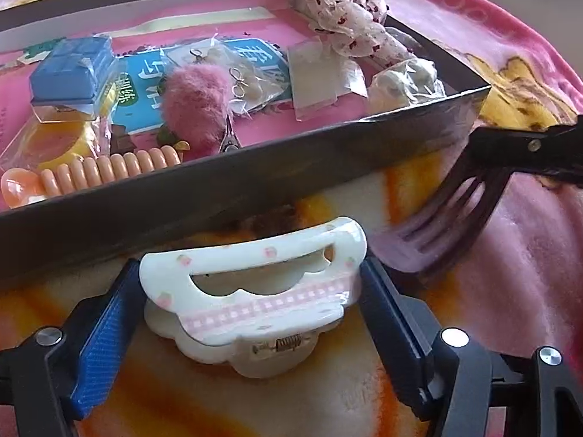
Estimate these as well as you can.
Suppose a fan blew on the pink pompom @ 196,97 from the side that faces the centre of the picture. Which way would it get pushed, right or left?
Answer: left
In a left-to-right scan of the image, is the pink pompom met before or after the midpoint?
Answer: before
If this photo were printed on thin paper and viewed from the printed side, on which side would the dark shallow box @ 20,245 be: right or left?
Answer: left
